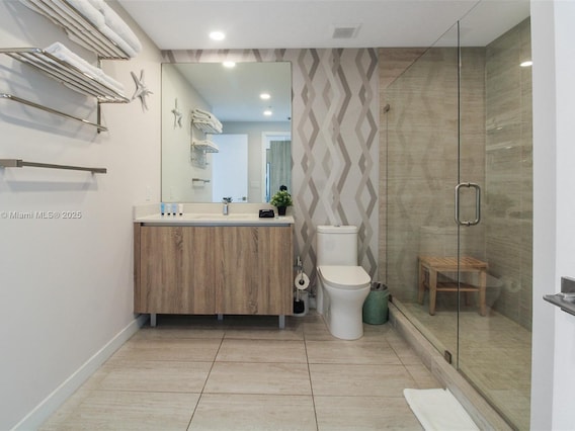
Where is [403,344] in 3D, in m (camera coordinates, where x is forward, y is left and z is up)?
(2.30, -0.82, -0.92)

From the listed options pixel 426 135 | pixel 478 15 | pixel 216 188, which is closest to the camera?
pixel 478 15

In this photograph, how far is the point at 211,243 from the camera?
2374 millimetres

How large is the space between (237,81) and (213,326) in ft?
7.10

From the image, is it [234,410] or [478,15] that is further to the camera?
[478,15]

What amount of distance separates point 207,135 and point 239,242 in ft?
3.97

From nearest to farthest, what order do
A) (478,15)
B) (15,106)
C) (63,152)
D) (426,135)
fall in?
(15,106) → (63,152) → (478,15) → (426,135)

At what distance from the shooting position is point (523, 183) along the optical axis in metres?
1.69

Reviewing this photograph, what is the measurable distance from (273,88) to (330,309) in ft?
6.59

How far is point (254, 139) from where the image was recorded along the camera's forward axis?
2980 millimetres

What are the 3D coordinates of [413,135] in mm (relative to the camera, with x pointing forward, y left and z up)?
(2672, -1039, 666)

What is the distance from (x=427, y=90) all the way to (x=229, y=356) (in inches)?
96.5

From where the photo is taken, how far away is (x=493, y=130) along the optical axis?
76.6 inches

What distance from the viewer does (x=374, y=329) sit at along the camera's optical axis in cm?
256

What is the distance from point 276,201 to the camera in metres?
2.83

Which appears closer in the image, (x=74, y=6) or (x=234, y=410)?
(x=74, y=6)

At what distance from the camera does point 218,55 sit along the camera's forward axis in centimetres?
287

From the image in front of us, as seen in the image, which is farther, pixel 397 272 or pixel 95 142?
pixel 397 272

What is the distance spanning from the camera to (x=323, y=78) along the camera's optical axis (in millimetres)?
2912

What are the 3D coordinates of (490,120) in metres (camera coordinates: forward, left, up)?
(1.97, -1.22, 0.57)

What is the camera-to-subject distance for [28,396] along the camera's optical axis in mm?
1360

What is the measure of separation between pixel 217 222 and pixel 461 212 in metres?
1.66

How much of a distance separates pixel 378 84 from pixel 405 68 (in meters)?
0.28
